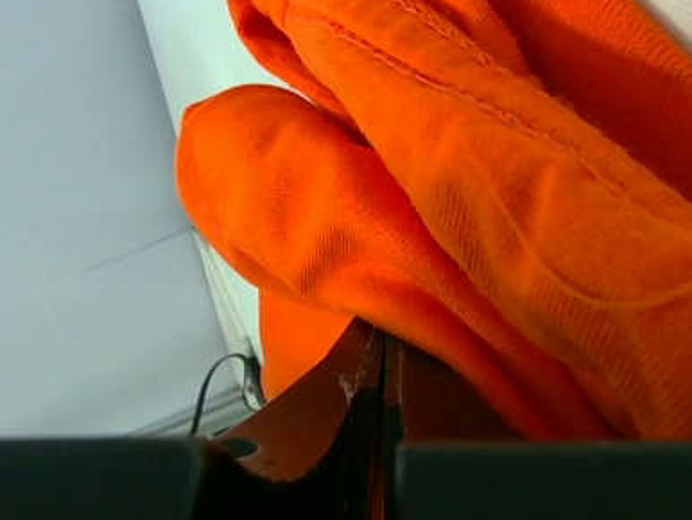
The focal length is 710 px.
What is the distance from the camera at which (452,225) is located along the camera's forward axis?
3.70 inches

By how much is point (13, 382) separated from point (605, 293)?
901mm

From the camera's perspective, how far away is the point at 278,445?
0.076 metres

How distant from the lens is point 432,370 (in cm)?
10.1

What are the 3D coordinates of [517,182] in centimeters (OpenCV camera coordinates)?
(2.1, -1.0, 8.7)

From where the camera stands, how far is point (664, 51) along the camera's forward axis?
3.44 inches

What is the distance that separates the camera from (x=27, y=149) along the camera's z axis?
70.0 cm

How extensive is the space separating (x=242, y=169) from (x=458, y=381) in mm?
58

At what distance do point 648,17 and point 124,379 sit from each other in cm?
92.4

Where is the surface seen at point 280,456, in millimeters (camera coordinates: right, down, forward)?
(-6, 19, 72)

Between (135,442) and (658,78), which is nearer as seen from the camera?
(135,442)

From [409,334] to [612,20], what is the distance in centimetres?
5.4

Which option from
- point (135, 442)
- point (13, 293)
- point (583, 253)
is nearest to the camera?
point (135, 442)

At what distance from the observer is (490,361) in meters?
0.098

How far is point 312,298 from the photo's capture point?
4.94 inches

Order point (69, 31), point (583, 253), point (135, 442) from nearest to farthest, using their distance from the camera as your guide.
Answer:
point (135, 442), point (583, 253), point (69, 31)

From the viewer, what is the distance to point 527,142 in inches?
3.47

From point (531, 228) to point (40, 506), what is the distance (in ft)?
0.209

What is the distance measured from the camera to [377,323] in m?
0.114

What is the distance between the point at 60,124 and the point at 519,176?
68.8cm

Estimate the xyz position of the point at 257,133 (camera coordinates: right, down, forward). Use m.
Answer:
(-0.016, -0.023, 0.132)

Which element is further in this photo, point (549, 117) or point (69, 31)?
point (69, 31)

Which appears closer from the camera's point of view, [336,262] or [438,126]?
[438,126]
